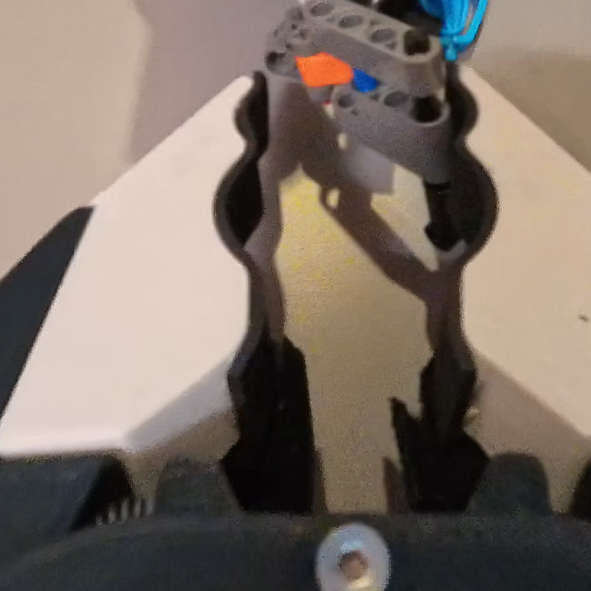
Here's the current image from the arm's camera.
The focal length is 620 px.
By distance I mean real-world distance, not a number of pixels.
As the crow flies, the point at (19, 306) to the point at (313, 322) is 85 millimeters.
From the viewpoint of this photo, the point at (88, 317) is 81 millimeters away.
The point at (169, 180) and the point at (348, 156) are 76 millimeters apart.
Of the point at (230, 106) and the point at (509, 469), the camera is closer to the point at (509, 469).
